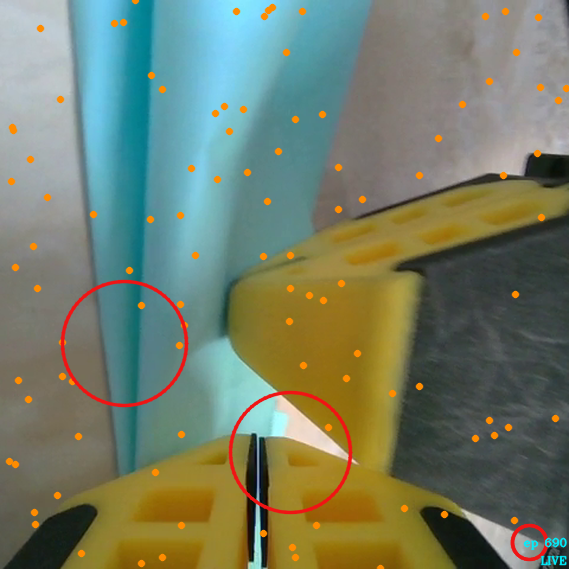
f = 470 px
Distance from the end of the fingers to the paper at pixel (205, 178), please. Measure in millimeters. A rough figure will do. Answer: 56 mm
